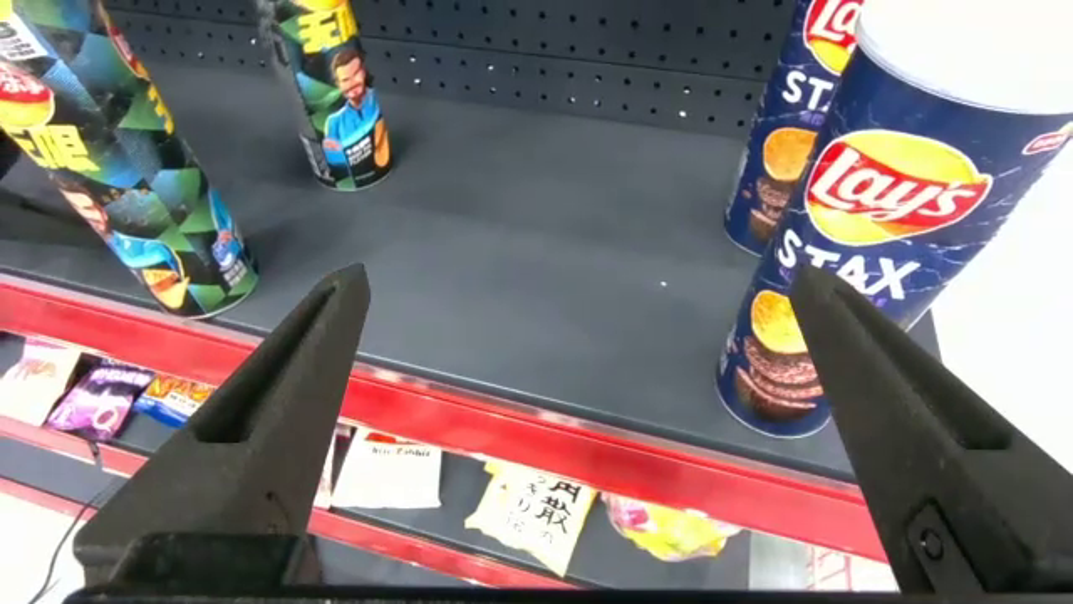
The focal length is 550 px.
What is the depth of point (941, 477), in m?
0.08
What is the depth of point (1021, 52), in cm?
13.5
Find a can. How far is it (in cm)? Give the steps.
Location: (84, 111)
Edge pixels: (62, 193), (170, 117)
Apparent size = sqrt((170 - 62)**2 + (193 - 117)**2) = 132 px
True size ~ 6.2 cm
Depth = focal length * true size / apparent size = 550 * 6.2 / 132 = 25.8 cm
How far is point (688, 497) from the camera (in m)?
0.30
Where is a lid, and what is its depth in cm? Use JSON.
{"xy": [981, 51], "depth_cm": 13.9}
